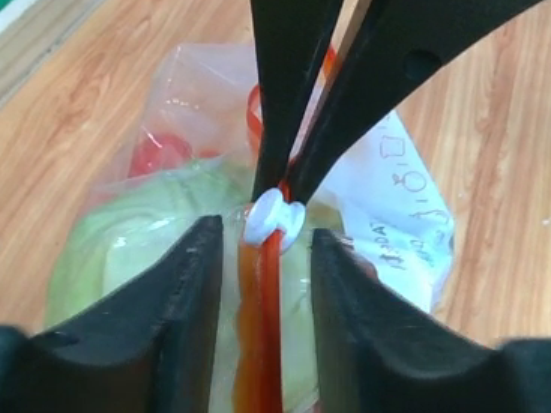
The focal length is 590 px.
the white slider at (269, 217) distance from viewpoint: 14.7 cm
